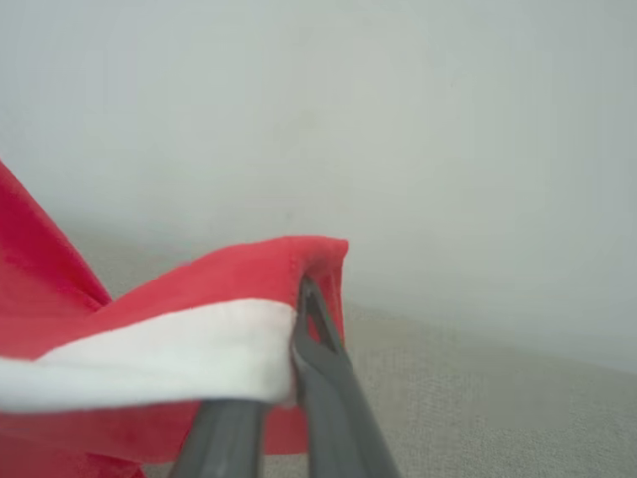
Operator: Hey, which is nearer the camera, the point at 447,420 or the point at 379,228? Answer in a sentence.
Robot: From the camera's viewpoint, the closer of the point at 447,420 and the point at 379,228 is the point at 447,420.
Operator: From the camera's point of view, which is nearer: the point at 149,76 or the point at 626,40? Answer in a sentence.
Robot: Of the two, the point at 149,76 and the point at 626,40, the one nearest the camera is the point at 626,40.
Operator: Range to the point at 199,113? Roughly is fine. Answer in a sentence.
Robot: The point at 199,113 sits 503mm from the camera.
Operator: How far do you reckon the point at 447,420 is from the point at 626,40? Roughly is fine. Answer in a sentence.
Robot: Going straight from the point at 447,420 to the point at 626,40 covers 349mm.
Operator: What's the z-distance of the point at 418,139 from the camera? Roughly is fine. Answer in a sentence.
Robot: The distance between the camera and the point at 418,139 comes out to 444mm.
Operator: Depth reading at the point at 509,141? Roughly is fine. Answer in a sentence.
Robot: In camera coordinates, the point at 509,141 has a depth of 420mm.
